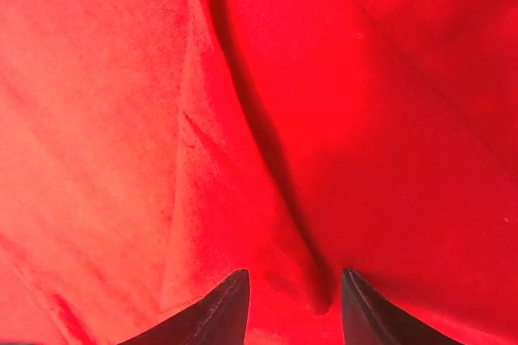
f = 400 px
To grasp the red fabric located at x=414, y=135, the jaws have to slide right.
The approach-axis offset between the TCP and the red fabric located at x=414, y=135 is 0.02 meters.
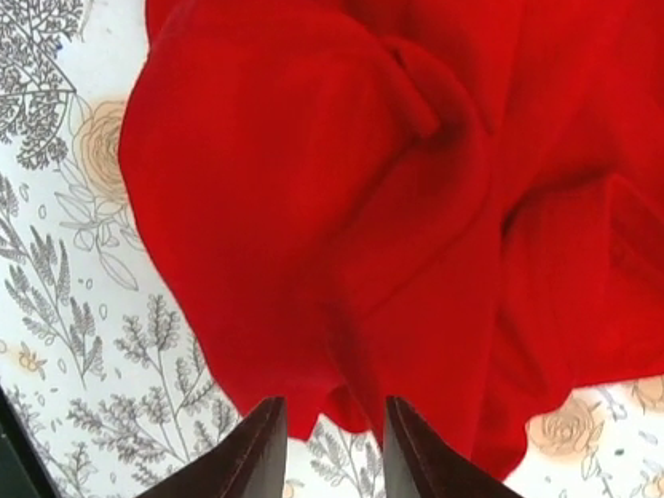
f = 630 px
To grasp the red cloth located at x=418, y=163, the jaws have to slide right.
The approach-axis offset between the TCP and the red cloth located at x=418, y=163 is 0.05 meters.
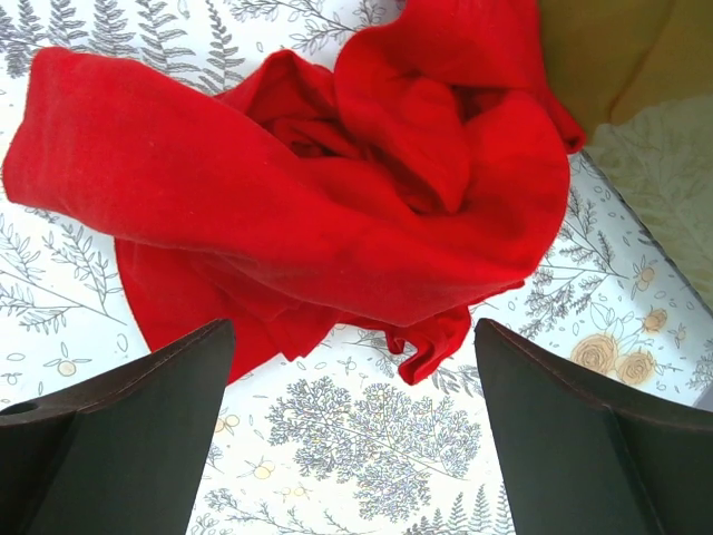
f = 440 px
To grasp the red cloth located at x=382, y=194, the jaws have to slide right.
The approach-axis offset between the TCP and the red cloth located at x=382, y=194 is 0.06 meters.
